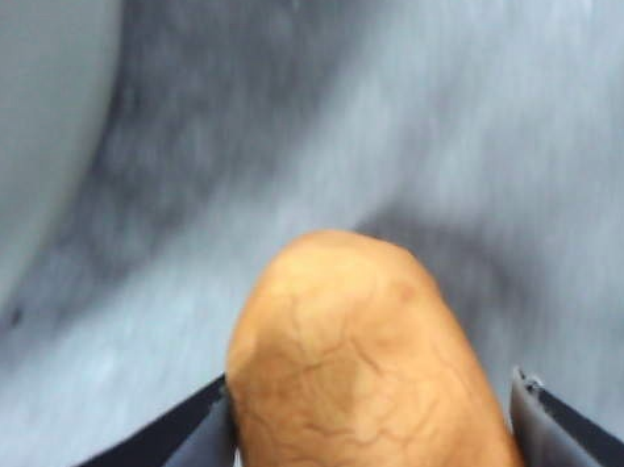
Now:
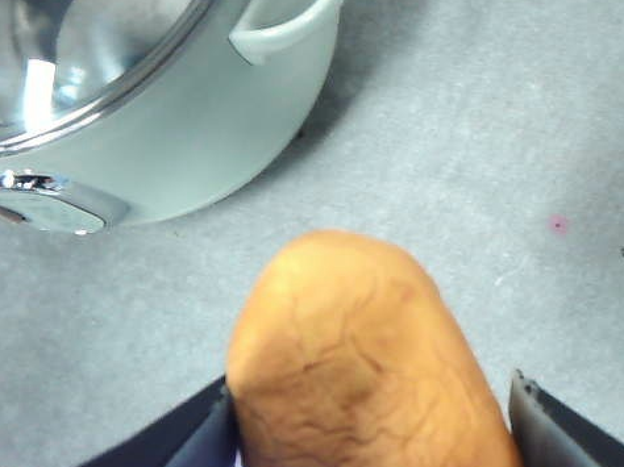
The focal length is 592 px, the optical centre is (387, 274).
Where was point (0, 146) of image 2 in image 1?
out of view
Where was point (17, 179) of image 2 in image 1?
out of view
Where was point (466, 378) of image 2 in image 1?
moved
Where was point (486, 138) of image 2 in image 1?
hidden
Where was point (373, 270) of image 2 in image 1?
moved
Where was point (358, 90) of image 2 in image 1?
[157, 248]
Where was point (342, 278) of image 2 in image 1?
moved
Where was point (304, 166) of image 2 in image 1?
[20, 383]
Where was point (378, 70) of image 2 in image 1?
[204, 216]
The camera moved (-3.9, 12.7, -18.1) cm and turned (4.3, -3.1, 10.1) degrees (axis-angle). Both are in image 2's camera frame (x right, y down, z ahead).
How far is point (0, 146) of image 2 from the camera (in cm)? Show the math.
Match in image 1: out of view, so can't triangulate
Depth by eye ≈ 23.3 cm
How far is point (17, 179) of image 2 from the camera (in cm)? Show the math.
Match in image 1: out of view, so can't triangulate
Depth by eye ≈ 25.1 cm
